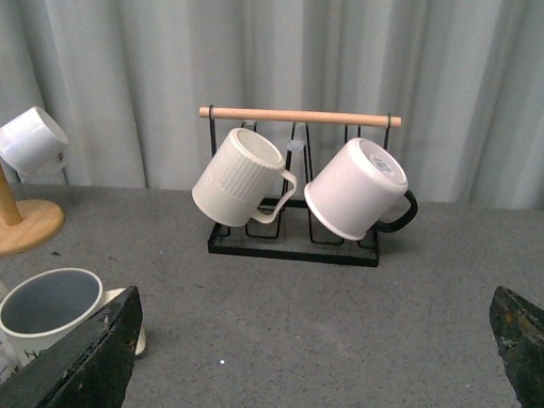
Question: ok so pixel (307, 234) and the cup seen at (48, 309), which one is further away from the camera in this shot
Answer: pixel (307, 234)

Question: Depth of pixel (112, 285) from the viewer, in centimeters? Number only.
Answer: 51.4

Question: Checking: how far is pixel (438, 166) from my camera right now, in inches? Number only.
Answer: 26.4

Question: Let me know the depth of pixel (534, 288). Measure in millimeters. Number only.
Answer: 508

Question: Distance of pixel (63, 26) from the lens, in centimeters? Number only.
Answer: 56.9

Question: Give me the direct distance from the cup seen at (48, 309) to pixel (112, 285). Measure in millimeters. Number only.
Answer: 128

